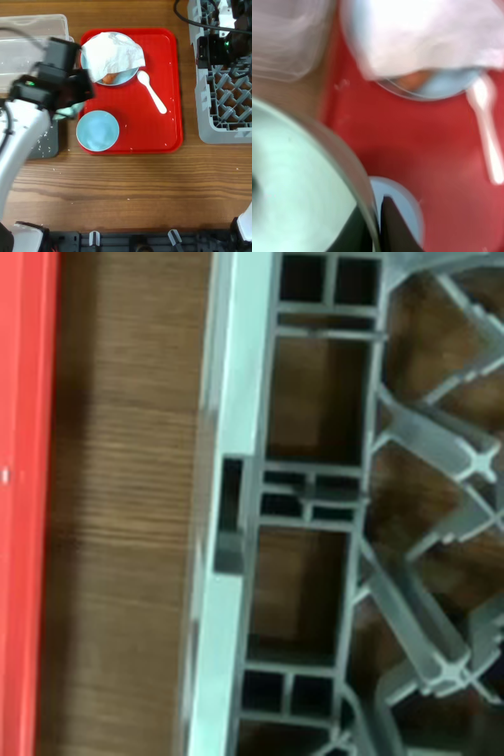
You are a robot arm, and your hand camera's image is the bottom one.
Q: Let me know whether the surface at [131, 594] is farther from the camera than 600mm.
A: Nope
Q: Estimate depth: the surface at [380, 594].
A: 277mm
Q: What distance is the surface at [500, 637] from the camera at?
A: 292mm
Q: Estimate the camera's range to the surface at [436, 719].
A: 315mm
